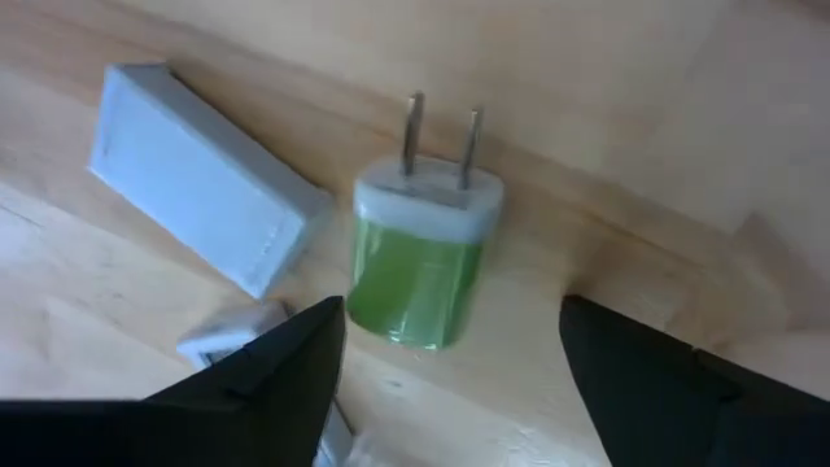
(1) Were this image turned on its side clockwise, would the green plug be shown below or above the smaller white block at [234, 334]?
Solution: Below
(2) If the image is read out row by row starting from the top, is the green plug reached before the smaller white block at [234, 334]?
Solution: Yes
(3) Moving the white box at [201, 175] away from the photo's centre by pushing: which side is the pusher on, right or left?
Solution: Right
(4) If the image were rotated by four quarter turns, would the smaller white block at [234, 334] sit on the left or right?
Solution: Left
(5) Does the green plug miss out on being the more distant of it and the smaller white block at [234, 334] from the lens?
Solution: Yes
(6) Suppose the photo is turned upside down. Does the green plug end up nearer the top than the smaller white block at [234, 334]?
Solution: No
